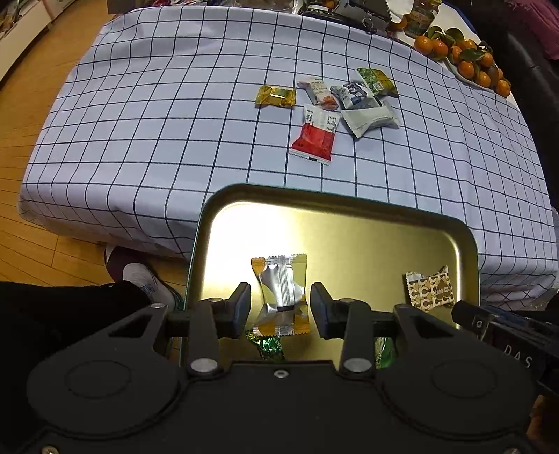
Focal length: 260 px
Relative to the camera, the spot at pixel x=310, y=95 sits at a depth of 32.1 cm.
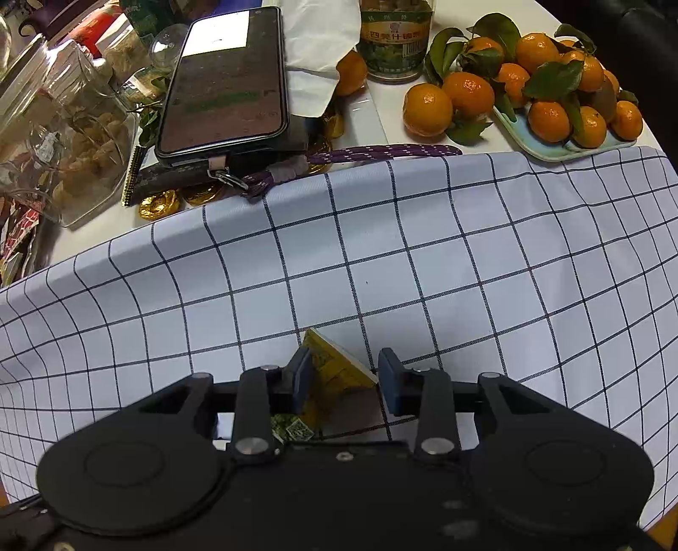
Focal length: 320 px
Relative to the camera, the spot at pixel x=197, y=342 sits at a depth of 20.3 cm.
